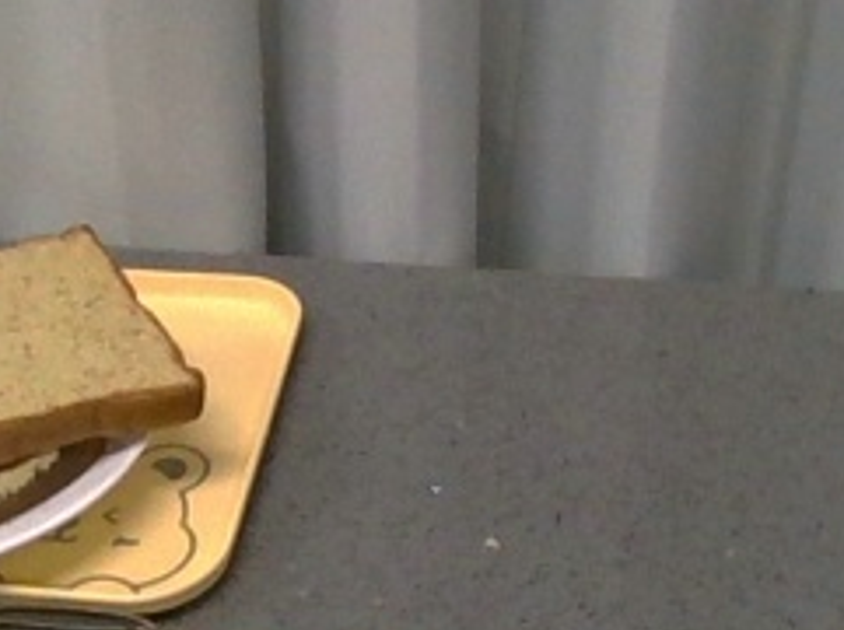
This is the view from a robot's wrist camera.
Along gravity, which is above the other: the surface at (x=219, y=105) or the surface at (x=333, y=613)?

surface at (x=219, y=105)

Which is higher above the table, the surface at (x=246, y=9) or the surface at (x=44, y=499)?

surface at (x=246, y=9)

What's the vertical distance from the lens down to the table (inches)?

13.8

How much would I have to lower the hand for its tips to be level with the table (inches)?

11.1

